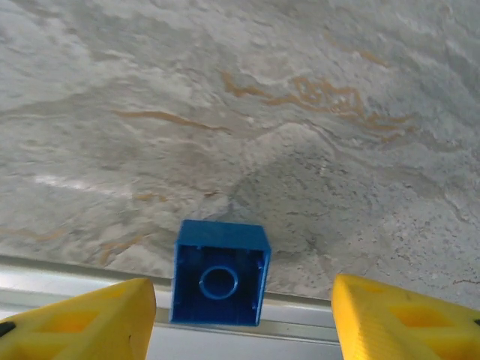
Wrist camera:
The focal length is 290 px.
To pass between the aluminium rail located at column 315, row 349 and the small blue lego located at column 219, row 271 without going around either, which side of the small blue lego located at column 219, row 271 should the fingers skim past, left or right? right
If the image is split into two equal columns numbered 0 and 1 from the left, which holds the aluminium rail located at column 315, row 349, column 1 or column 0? column 1
